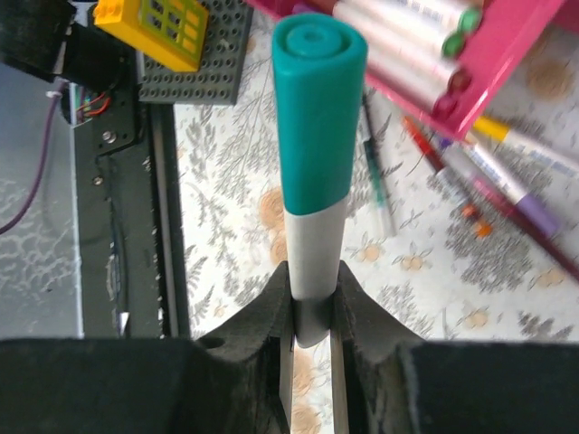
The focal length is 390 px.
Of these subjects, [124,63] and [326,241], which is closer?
[326,241]

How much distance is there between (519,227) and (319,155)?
0.872 ft

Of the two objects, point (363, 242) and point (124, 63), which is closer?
point (363, 242)

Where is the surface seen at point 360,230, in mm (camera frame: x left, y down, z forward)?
(-60, 11, 327)

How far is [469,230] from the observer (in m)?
0.288

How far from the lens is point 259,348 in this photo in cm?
6.8

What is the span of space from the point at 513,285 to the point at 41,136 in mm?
588

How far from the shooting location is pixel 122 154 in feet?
1.538

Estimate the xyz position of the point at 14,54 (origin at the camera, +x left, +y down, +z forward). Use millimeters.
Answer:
(246, -146, 367)

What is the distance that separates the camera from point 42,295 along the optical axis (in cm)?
50.8

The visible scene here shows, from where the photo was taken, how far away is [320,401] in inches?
12.90

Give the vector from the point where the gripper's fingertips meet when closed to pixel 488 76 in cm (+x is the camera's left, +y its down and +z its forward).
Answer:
(-9.0, -9.1, 4.1)

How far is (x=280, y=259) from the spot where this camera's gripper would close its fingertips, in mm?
212

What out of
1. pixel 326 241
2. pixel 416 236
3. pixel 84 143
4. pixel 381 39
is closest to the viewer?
pixel 326 241

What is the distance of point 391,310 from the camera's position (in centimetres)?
30.8

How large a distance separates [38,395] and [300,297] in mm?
75

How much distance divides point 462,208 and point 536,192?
5.2 centimetres

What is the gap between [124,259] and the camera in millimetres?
449

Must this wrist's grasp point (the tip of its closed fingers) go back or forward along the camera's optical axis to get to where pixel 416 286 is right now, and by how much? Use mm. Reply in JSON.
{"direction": "forward", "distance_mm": 152}

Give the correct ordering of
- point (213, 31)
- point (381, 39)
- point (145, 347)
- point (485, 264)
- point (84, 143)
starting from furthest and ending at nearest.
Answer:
point (84, 143) → point (213, 31) → point (485, 264) → point (381, 39) → point (145, 347)

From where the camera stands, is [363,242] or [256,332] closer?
[256,332]

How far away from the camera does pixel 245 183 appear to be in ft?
1.268

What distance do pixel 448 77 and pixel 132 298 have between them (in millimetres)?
384

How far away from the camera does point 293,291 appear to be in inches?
4.07

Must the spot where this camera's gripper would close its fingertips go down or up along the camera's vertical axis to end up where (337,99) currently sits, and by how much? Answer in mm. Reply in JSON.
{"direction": "up", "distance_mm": 35}

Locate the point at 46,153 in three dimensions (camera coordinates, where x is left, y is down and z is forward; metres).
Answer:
(0.320, -0.084, 0.537)

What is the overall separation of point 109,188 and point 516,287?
0.430m
